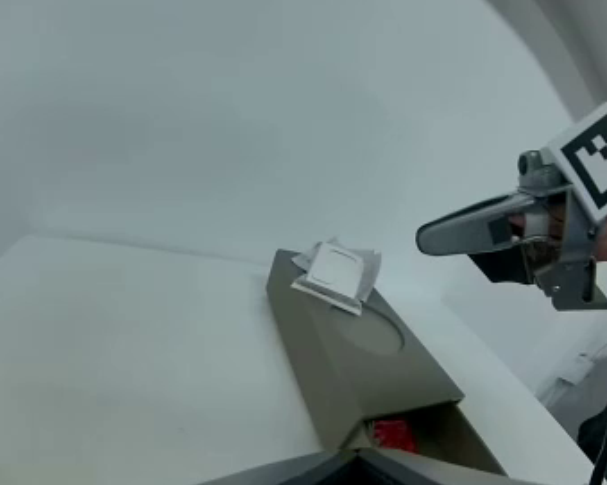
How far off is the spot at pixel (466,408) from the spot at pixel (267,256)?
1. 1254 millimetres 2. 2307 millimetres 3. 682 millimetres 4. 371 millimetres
4.
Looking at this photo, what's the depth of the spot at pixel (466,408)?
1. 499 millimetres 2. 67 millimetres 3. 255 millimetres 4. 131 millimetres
3.
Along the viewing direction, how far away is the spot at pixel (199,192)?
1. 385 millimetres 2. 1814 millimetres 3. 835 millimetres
1.
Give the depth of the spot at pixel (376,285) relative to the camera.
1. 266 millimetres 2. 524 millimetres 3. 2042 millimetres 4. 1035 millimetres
2.
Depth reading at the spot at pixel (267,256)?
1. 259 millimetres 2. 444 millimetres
2.
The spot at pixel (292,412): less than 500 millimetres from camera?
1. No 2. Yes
2.
